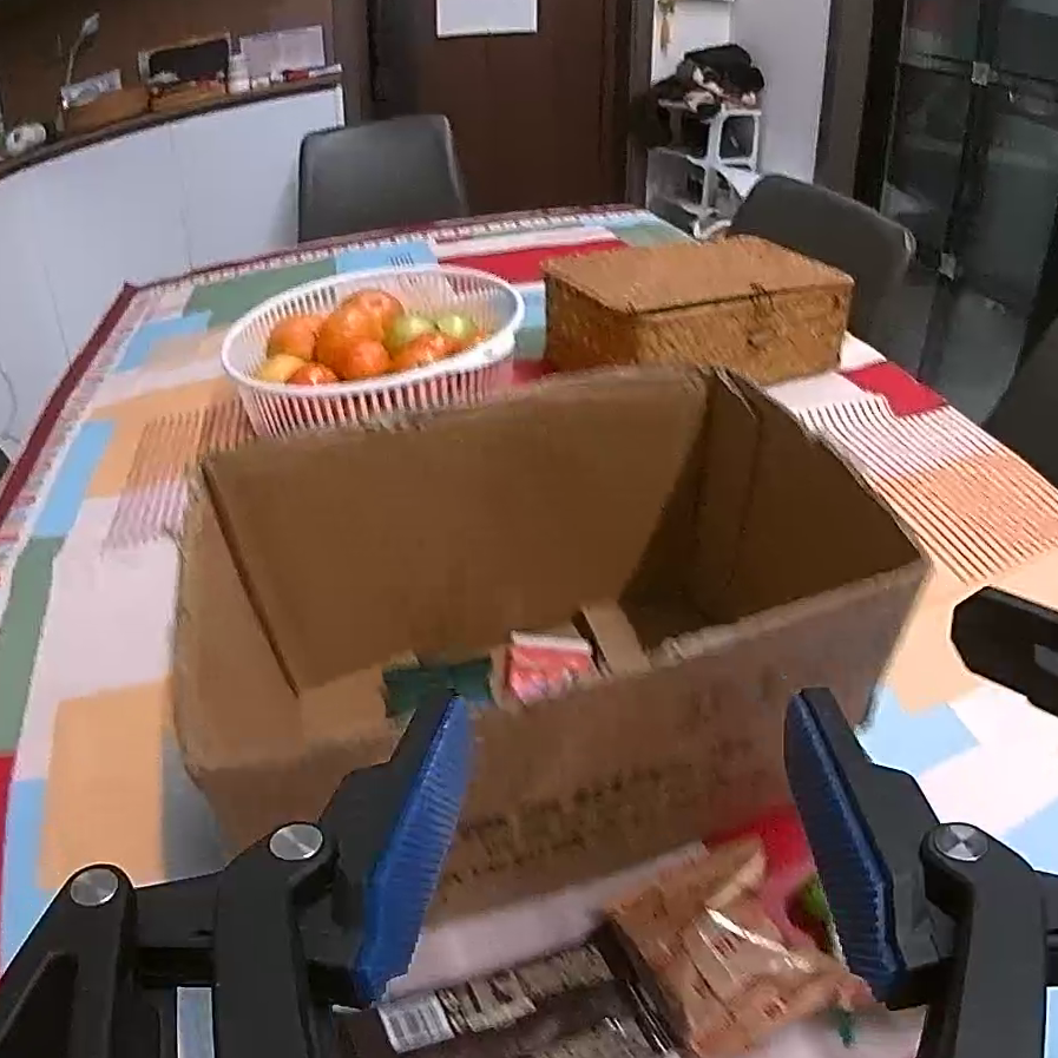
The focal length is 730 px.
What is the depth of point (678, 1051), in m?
0.215
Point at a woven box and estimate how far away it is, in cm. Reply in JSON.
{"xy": [763, 311], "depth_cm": 57.3}
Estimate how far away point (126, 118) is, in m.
1.328
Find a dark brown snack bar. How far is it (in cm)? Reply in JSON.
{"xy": [488, 1040], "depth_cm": 20.5}
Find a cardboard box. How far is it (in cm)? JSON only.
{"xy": [665, 513], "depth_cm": 35.4}
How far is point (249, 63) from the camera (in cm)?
148.8
